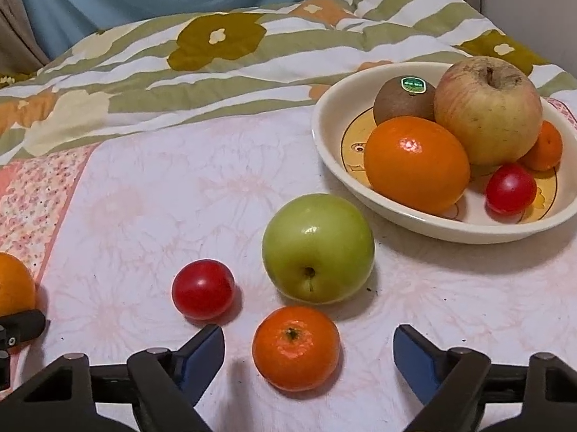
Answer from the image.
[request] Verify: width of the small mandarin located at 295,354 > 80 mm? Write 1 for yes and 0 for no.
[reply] 0
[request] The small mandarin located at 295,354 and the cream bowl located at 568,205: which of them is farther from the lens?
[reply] The cream bowl.
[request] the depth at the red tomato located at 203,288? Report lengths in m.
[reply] 0.185 m.
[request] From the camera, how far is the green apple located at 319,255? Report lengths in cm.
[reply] 17.0 cm.
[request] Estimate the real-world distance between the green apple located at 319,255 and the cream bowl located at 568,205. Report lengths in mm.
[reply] 152 mm.
